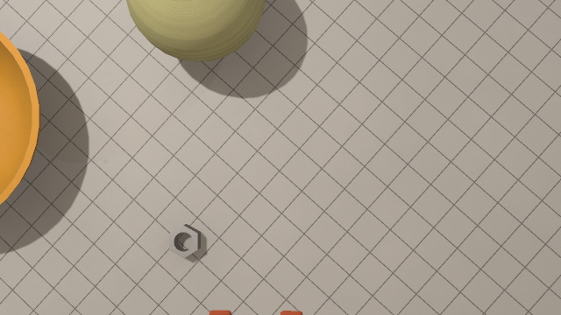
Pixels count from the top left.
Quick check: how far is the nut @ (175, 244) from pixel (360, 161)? 9.2 centimeters
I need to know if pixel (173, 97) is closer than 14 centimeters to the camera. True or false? false
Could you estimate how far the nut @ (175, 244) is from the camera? 21.6 centimeters
